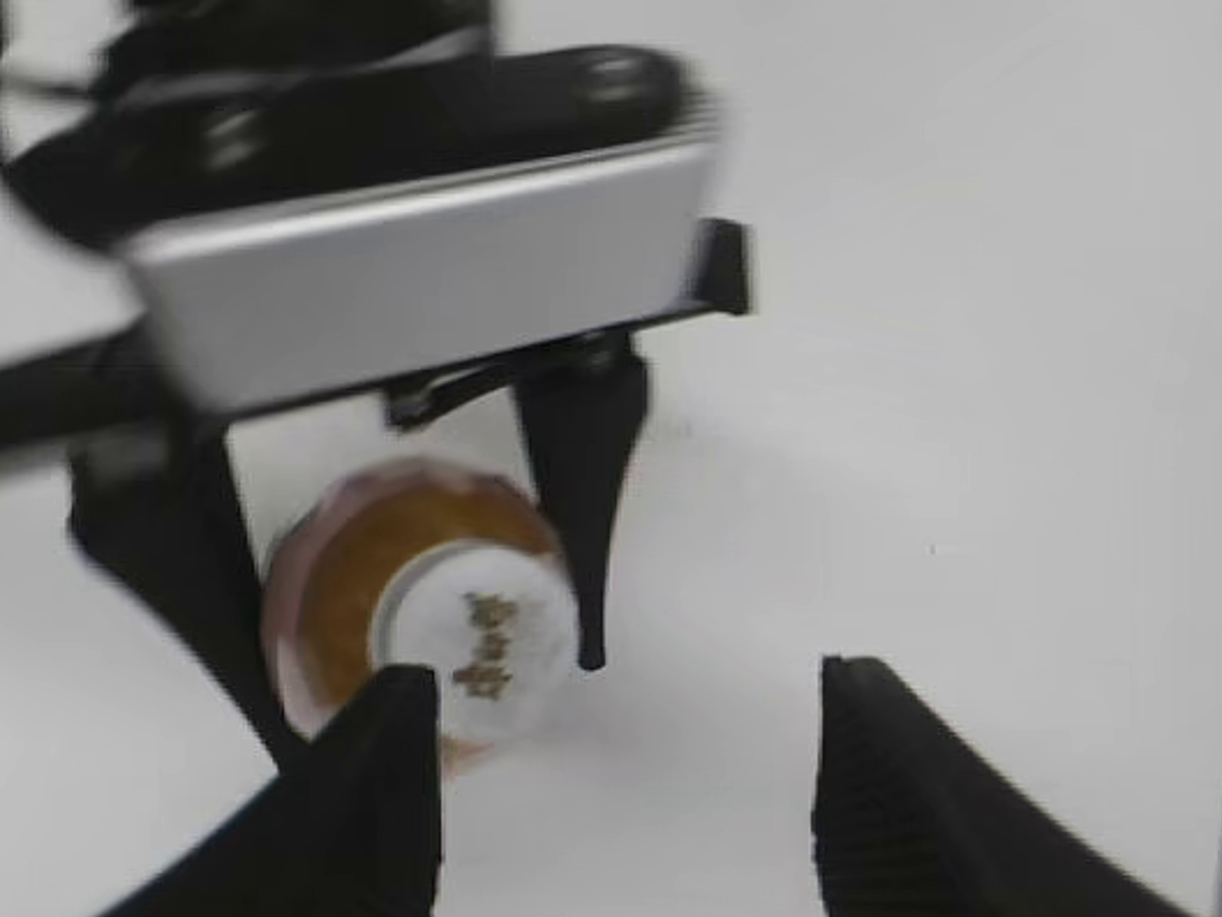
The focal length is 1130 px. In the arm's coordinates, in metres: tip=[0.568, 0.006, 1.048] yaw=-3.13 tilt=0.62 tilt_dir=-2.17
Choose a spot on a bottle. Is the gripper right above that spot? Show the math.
Bottle: at (354, 580)
Going straight down, the gripper lands at: (481, 702)
Offset right in the picture ≈ -0.012 m
Offset up in the picture ≈ 0.019 m
Picture right, in the arm's axes = (cos(yaw), sin(yaw)) = (cos(-3.13), sin(-3.13)) = (-1.000, -0.012)
Picture up, in the arm's axes = (-sin(yaw), cos(yaw)) = (0.012, -1.000)
Move = offset right × picture right + offset up × picture up = -0.012 × (-1.000, -0.012) + 0.019 × (0.012, -1.000) = (0.012, -0.019) m
Goal = tip + move = (0.568, 0.006) + (0.012, -0.019) = (0.580, -0.013) m
Length of the move = √(0.012² + (-0.019)²) = 0.022 m
Lined up (within 0.02 m)? 0.022 ≥ 0.02, so no
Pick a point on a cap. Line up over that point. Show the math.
Cap: at (483, 645)
Going straight down, the gripper lands at: (481, 702)
Offset right in the picture ≈ 0.000 m
Offset up in the picture ≈ 0.008 m
Picture right, in the arm's axes = (cos(yaw), sin(yaw)) = (cos(-3.13), sin(-3.13)) = (-1.000, -0.012)
Picture up, in the arm's axes = (-sin(yaw), cos(yaw)) = (0.012, -1.000)
Move = offset right × picture right + offset up × picture up = 0.000 × (-1.000, -0.012) + 0.008 × (0.012, -1.000) = (0.000, -0.008) m
Goal = tip + move = (0.568, 0.006) + (0.000, -0.008) = (0.568, -0.002) m
Length of the move = √(0.000² + (-0.008)²) = 0.008 m
Lined up before the move (within 0.02 m)? 0.008 < 0.02, so yes
